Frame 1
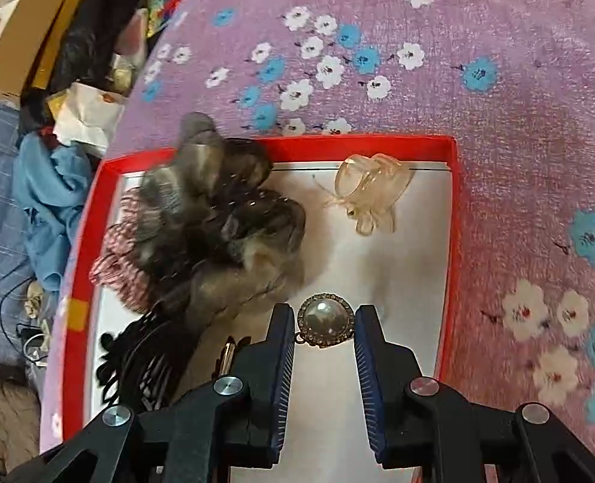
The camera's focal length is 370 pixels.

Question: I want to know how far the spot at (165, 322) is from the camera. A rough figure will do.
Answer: ~19 cm

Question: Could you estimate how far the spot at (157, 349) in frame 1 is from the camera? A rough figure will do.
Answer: ~19 cm

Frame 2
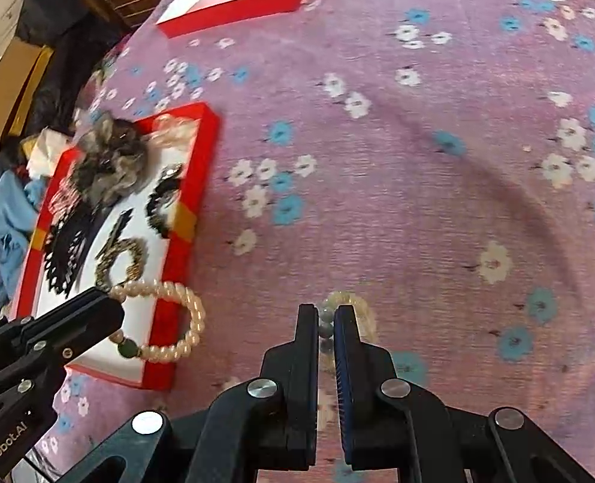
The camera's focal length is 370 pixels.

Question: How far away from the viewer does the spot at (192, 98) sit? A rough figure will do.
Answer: ~39 cm

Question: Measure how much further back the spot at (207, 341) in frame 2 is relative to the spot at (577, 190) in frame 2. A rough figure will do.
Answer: ~7 cm

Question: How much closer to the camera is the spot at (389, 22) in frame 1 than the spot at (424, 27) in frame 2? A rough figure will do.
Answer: 9 cm

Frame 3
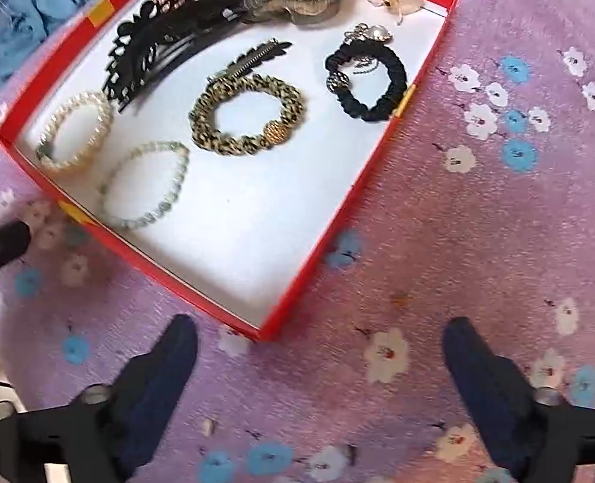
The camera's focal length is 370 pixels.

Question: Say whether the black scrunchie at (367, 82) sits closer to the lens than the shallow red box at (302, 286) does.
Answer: no

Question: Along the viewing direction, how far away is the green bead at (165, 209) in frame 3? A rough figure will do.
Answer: ~20 cm

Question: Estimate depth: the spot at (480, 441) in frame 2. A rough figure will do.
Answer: ~6 cm

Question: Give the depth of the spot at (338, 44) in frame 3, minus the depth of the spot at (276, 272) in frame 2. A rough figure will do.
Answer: -5 cm

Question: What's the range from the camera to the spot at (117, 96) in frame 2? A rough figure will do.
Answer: ~48 cm

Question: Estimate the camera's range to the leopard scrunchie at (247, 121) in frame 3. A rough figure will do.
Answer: ~21 cm

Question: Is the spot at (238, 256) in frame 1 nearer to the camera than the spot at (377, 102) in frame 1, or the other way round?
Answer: the spot at (238, 256) in frame 1

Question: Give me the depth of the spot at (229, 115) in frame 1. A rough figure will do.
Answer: ~26 cm

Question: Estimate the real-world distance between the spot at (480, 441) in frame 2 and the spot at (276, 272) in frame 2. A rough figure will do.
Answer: ~21 cm

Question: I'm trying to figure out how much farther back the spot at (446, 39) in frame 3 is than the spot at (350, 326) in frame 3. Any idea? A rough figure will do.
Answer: ~5 cm

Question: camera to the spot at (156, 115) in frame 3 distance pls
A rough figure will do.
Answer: ~22 cm

